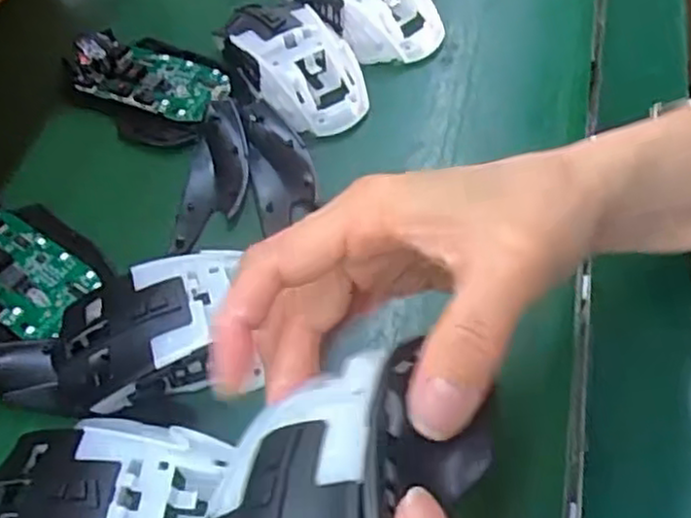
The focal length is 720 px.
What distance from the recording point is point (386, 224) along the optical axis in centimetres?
22.6

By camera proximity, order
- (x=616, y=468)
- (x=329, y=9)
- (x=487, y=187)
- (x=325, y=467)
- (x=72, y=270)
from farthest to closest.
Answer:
(x=329, y=9), (x=72, y=270), (x=616, y=468), (x=487, y=187), (x=325, y=467)

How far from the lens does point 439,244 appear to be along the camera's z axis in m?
0.221

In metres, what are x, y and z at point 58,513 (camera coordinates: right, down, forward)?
(-0.104, 0.092, 0.264)

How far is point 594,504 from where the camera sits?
294 millimetres

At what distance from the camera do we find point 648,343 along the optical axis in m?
0.317

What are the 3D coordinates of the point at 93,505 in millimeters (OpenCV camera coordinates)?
(-90, 89, 262)

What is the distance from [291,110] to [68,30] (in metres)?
0.234

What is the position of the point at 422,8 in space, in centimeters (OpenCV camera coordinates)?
(4.7, -15.4, 44.1)

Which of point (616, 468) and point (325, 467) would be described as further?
point (616, 468)

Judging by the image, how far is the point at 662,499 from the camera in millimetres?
289

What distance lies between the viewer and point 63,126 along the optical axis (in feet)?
1.412

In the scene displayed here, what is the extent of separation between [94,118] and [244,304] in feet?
0.838

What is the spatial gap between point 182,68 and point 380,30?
121 millimetres

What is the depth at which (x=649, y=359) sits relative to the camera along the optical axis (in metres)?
0.315

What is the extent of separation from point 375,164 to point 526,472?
0.578 ft

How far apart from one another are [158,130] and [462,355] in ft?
0.902

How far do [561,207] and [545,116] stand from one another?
20.0 cm

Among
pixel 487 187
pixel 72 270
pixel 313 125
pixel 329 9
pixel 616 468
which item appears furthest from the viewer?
pixel 329 9

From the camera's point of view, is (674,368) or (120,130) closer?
(674,368)

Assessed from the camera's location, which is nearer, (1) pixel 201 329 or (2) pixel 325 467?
(2) pixel 325 467

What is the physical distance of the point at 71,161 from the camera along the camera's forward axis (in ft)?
1.346

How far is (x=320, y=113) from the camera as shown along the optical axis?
400 millimetres
